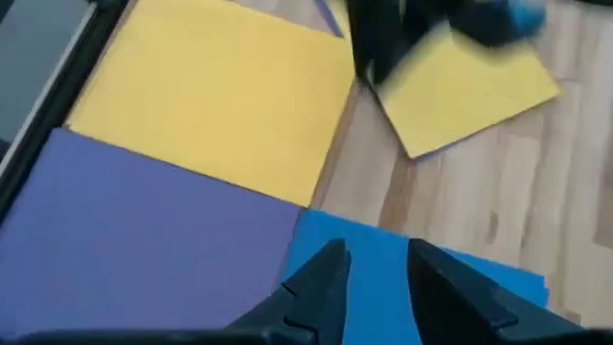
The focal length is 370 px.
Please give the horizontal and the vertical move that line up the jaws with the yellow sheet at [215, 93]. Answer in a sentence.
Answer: Translate 177 mm left and 17 mm up.
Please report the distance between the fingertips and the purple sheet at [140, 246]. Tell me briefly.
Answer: About 395 mm straight-line.
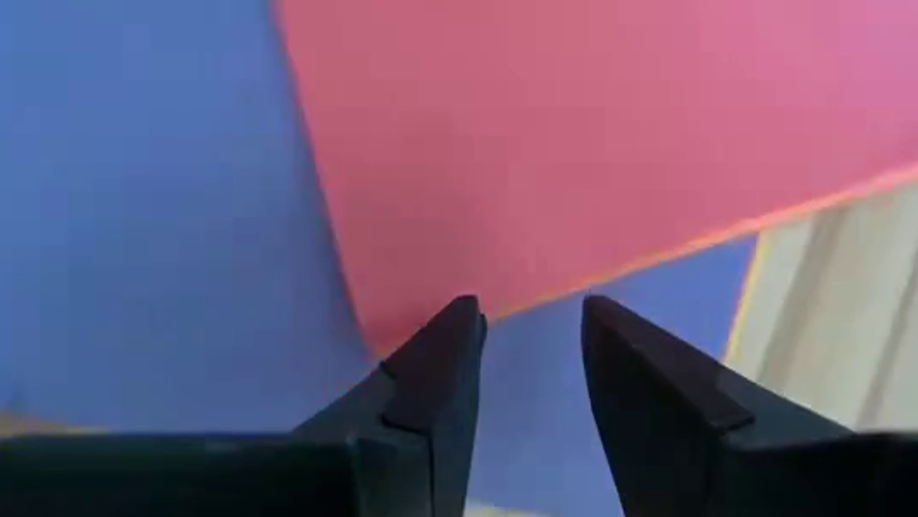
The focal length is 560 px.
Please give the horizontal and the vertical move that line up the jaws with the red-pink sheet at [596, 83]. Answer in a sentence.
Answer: Translate 14 mm right and 44 mm up.
